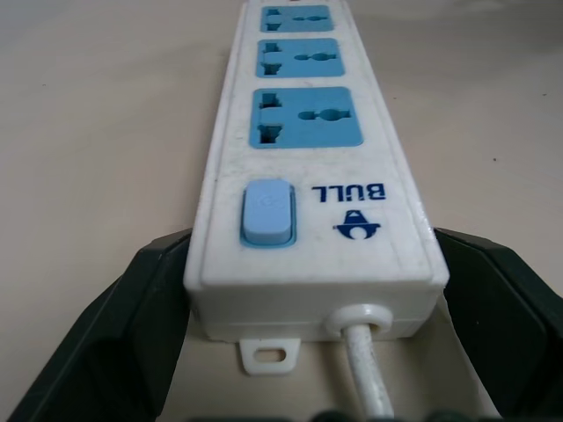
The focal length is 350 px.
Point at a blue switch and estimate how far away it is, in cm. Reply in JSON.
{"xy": [268, 224], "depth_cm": 7.5}
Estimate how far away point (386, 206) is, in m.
0.081
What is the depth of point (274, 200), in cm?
8.0
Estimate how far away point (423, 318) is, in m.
0.080
